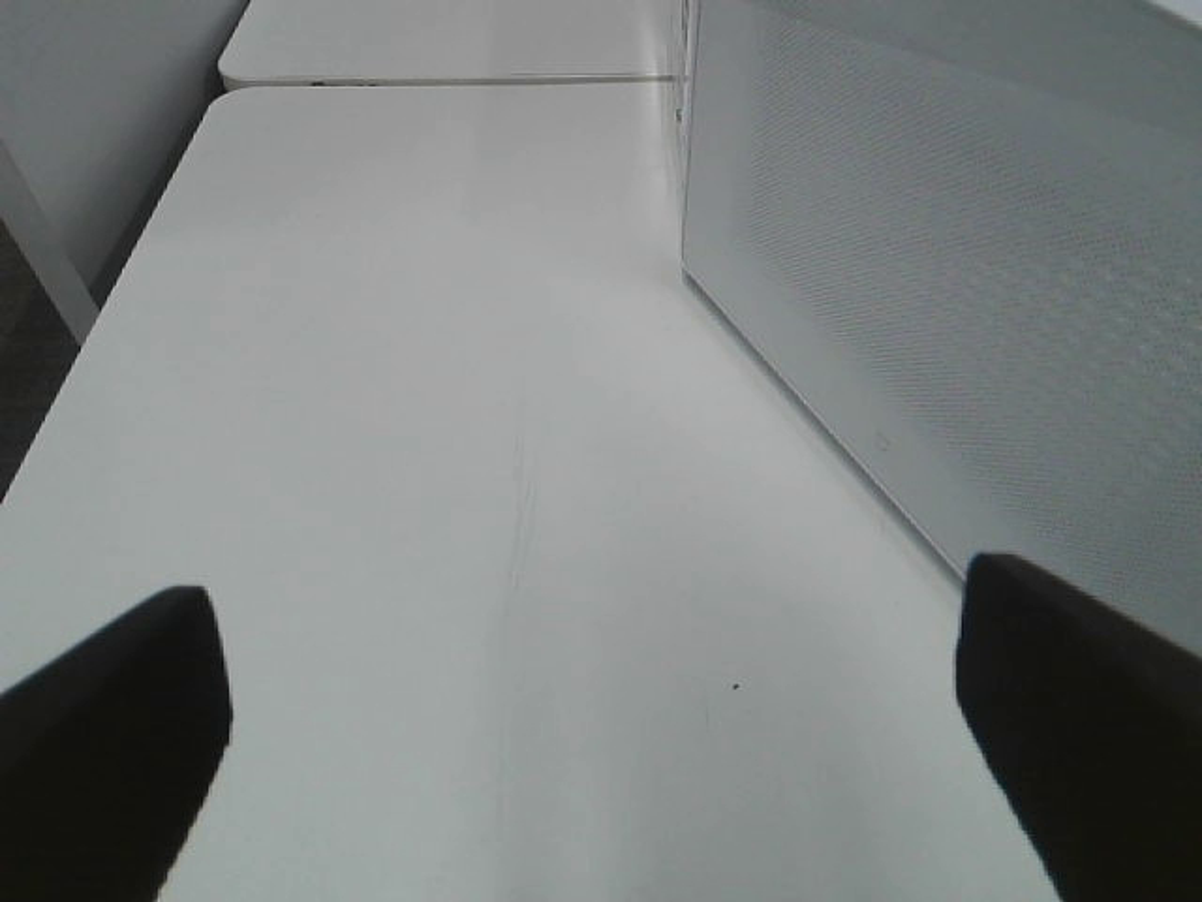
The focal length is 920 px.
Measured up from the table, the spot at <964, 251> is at 0.147 m.
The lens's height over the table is 0.366 m.
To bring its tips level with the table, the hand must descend 0.254 m.
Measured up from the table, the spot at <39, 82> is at 0.089 m.
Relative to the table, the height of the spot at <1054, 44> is 0.227 m.
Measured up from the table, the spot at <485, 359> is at 0.000 m.
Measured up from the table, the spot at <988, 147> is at 0.187 m.
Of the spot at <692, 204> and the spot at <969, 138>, the spot at <692, 204> is lower.
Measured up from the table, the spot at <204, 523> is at 0.000 m.
